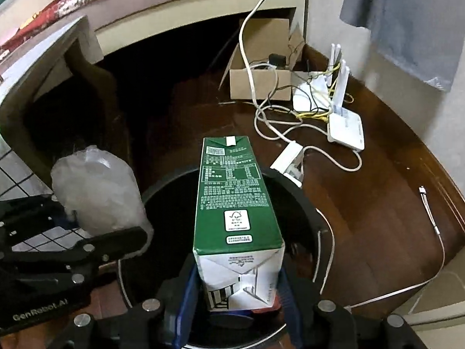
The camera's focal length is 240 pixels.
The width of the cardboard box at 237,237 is 3.6 cm.
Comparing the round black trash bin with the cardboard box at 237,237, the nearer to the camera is the cardboard box.
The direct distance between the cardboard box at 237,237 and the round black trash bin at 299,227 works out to 20.3 cm.
